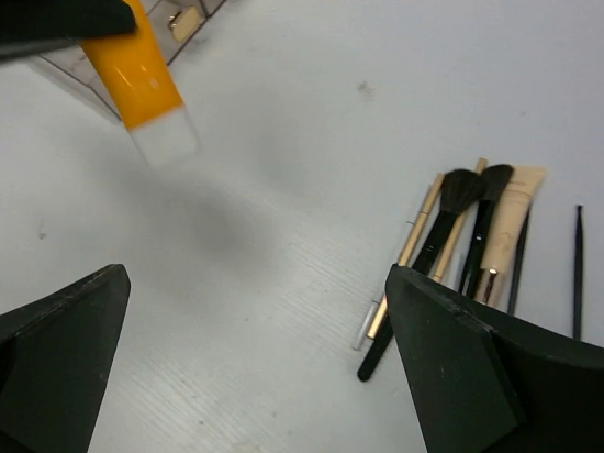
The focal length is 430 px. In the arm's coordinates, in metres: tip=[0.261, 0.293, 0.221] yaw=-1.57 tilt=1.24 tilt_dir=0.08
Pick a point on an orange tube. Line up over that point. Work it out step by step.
Orange tube: pixel (132, 69)
Spot straight below the gripper: (315, 339)
Offset right in the image ≈ -0.067 m
Offset up in the image ≈ 0.112 m
Image right, in the arm's axes = (cos(yaw), sin(yaw)) = (cos(-1.57), sin(-1.57)) = (0.001, -1.000)
Image up, in the arm's axes = (-sin(yaw), cos(yaw)) = (1.000, 0.001)
Move = offset right · image right + offset up · image up = -0.067 · (0.001, -1.000) + 0.112 · (1.000, 0.001) = (0.112, 0.067) m
Target = tip + move = (0.261, 0.293) + (0.112, 0.067) = (0.373, 0.360) m
Length of the move = √(0.112² + 0.067²) = 0.131 m
Lined up already (within 0.02 m)? 0.131 ≥ 0.02, so no
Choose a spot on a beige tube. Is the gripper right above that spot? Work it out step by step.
Beige tube: pixel (527, 177)
Spot straight below the gripper: (315, 339)
Offset right in the image ≈ 0.176 m
Offset up in the image ≈ 0.120 m
Image right, in the arm's axes = (cos(yaw), sin(yaw)) = (cos(-1.57), sin(-1.57)) = (0.001, -1.000)
Image up, in the arm's axes = (-sin(yaw), cos(yaw)) = (1.000, 0.001)
Move = offset right · image right + offset up · image up = 0.176 · (0.001, -1.000) + 0.120 · (1.000, 0.001) = (0.120, -0.176) m
Target = tip + move = (0.261, 0.293) + (0.120, -0.176) = (0.381, 0.117) m
Length of the move = √(0.120² + (-0.176)²) = 0.213 m
Lined up (within 0.02 m)? 0.213 ≥ 0.02, so no
